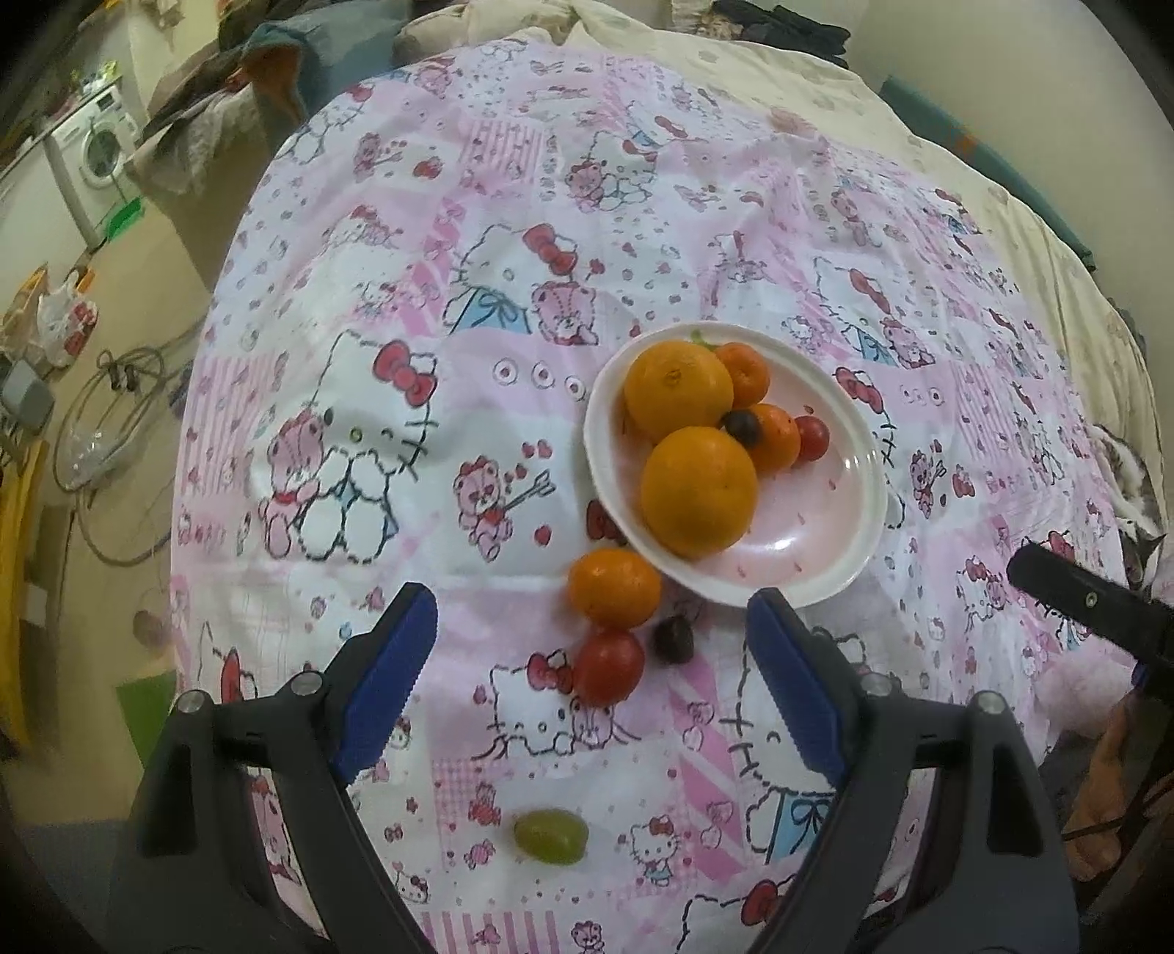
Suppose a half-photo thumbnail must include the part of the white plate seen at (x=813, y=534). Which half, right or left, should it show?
right
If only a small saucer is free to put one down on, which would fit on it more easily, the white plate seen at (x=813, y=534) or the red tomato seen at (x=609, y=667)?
the red tomato
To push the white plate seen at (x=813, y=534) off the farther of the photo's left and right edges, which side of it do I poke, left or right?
right
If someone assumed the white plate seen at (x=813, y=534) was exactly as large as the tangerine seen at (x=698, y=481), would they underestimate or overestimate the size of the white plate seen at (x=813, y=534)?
underestimate
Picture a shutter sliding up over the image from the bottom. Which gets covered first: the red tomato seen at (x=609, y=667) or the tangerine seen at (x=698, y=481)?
the red tomato
